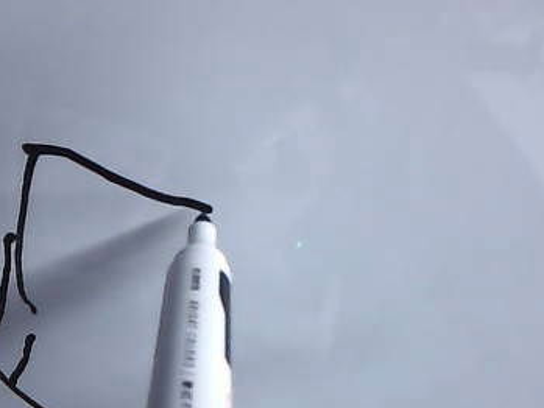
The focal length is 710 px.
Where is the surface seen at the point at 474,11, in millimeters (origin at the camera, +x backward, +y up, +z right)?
(-175, 46, 48)

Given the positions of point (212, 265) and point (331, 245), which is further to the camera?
point (331, 245)

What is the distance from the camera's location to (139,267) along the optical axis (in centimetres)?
20.7

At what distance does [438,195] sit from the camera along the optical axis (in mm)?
194

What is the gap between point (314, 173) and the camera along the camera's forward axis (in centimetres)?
19.3

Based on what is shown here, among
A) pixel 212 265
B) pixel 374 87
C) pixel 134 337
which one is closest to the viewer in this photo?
pixel 212 265

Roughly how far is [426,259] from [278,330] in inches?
1.92

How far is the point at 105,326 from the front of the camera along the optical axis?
0.217 m

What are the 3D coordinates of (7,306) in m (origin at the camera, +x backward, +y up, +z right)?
(-0.217, -0.032, -0.083)

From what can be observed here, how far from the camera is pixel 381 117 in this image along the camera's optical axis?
0.186 m

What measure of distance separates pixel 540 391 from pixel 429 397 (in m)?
0.033

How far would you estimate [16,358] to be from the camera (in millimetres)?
226

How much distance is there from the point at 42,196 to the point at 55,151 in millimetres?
15

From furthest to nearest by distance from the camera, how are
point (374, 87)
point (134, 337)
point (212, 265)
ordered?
point (134, 337)
point (374, 87)
point (212, 265)

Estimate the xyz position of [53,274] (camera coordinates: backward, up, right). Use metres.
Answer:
(-0.211, -0.021, -0.066)

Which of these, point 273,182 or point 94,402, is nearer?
point 273,182

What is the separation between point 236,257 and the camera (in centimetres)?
20.4

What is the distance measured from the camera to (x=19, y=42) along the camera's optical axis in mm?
184

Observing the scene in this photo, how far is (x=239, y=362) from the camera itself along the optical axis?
0.716ft

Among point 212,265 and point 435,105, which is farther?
point 435,105

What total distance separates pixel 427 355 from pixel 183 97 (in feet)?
0.345

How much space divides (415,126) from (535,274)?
56mm
